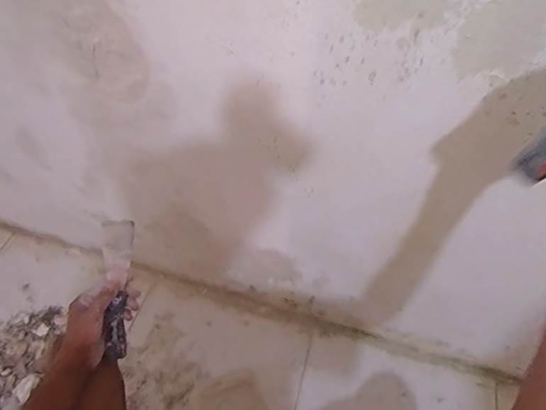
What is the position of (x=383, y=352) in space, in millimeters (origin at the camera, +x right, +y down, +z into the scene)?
(247, 329, 918)

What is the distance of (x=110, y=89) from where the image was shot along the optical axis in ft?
1.879

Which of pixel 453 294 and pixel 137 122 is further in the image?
pixel 453 294

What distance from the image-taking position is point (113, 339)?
2.000 feet

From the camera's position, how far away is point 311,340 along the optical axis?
93.0cm

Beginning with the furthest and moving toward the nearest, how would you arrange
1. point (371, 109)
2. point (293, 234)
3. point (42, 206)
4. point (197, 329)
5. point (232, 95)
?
point (42, 206), point (197, 329), point (293, 234), point (232, 95), point (371, 109)

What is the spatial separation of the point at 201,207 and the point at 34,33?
35.0cm

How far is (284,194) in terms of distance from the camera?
0.632 meters

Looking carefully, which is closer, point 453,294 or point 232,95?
point 232,95

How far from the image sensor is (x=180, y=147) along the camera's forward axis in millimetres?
618

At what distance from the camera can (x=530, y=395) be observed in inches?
11.67

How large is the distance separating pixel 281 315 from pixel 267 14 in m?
0.705

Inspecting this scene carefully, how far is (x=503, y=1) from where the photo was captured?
343 mm

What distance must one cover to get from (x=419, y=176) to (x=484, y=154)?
0.261 feet

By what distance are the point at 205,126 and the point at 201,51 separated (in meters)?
0.118

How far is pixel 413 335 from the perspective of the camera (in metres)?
0.858

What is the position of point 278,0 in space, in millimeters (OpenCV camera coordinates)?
(5, -200, 400)

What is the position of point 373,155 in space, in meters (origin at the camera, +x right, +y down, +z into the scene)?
(0.125, -0.062, 0.512)

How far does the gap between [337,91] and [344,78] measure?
19 millimetres

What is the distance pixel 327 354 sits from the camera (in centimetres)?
91.7

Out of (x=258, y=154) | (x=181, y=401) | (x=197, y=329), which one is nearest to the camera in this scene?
(x=258, y=154)

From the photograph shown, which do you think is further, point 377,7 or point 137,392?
point 137,392

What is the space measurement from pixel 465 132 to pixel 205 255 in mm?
574
